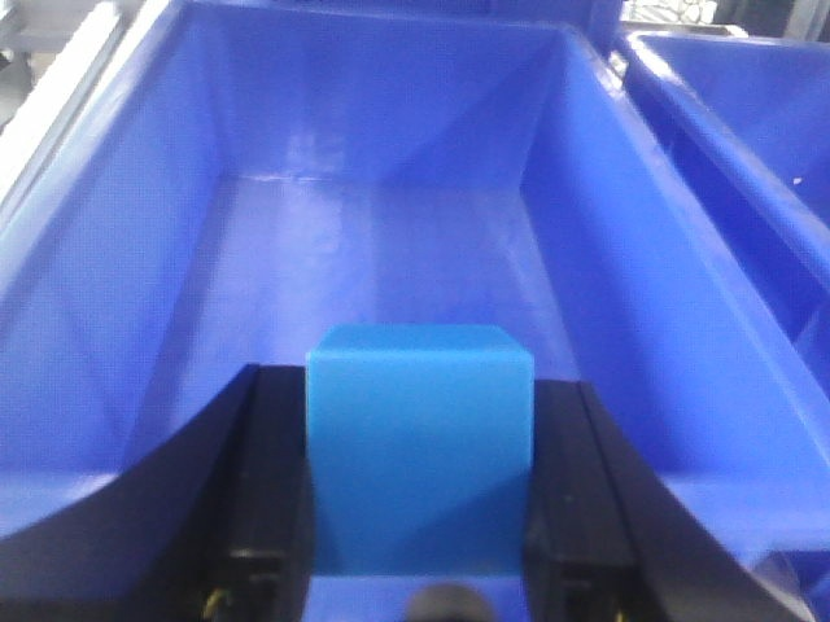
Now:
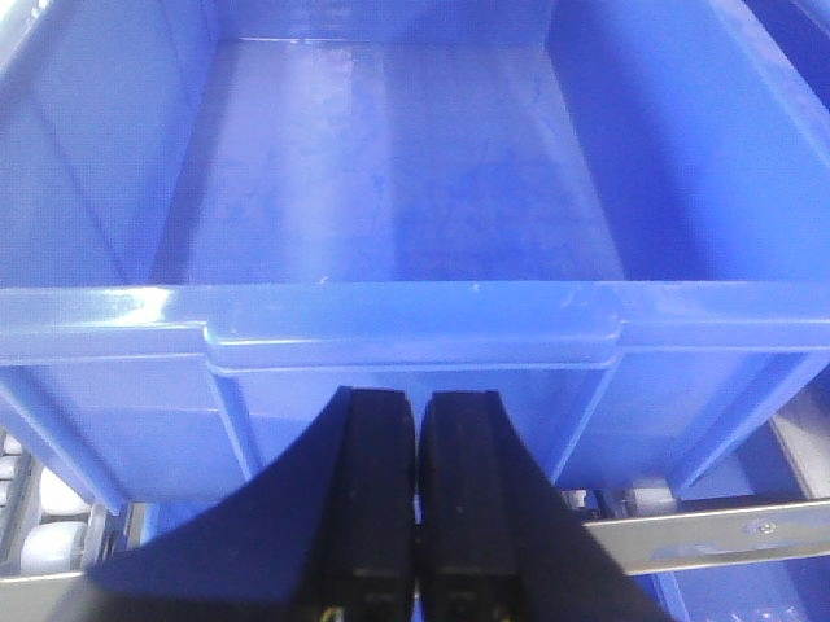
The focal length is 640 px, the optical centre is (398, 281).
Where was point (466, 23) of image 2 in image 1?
[447, 169]
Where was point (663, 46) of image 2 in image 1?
[623, 218]
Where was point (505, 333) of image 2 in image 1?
hidden
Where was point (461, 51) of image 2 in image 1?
[442, 192]
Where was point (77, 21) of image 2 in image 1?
[95, 189]
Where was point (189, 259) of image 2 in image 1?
[178, 398]
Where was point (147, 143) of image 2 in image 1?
[146, 285]
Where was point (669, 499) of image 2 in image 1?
out of view
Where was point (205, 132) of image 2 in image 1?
[200, 266]
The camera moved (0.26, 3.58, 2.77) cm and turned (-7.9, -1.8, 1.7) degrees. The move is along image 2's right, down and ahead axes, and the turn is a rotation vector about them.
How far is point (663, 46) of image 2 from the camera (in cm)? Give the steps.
Same point in image 1: (623, 218)
Lens distortion: small
With the camera's turn undone = (623, 218) rotated by (7.9, 1.8, -1.7) degrees = (648, 119)
Disparity in y = 119 - 46 = 73 px
Pixels from centre = 119 - 281 = -162 px
Depth = (focal length × move down - pixels from centre × move ahead) / disparity = (640 × 3.58 - (-162) × 2.77) / 73 = (2291.2 - (-448.74)) / 73 = 2739.94 / 73 = 37.5 cm
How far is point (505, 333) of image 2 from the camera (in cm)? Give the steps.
Same point in image 1: hidden, so can't triangulate
Depth by eye ≈ 18.9 cm
